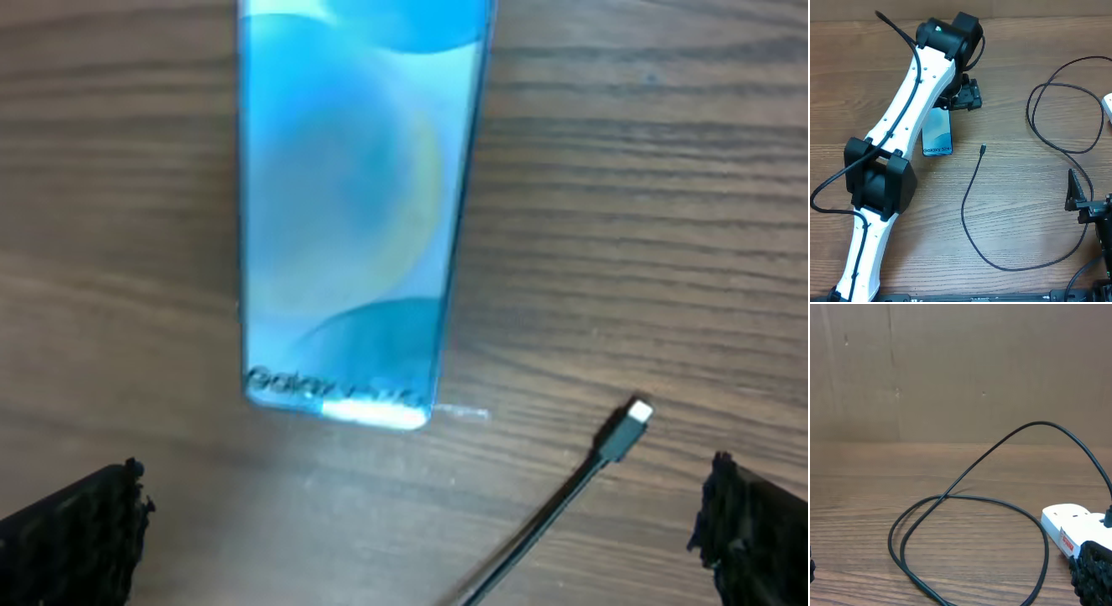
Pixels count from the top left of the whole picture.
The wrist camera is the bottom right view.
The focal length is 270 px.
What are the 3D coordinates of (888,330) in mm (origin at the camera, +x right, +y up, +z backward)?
(-149, 255, -546)

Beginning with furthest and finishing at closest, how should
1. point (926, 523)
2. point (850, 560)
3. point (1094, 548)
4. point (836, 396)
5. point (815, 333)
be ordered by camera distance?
1. point (836, 396)
2. point (815, 333)
3. point (926, 523)
4. point (850, 560)
5. point (1094, 548)

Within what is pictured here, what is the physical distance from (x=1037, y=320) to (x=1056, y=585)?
1.513 feet

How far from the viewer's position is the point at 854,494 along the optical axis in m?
0.444

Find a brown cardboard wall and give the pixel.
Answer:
(973, 362)

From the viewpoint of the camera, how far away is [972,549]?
337mm

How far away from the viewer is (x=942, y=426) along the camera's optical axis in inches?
24.65

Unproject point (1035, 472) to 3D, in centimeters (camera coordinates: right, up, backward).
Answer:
(13.7, -3.2, -51.2)

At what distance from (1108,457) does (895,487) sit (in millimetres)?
428

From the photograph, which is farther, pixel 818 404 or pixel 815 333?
pixel 818 404

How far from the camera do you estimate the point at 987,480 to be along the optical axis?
0.484m

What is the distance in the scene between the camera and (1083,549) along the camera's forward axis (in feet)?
0.308

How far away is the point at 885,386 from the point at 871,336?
104 mm

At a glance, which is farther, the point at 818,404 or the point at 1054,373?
the point at 818,404

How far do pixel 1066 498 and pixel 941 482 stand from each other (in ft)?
0.674

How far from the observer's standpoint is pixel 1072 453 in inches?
22.95

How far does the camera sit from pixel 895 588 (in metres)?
0.286

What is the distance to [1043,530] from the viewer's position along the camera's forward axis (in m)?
0.368
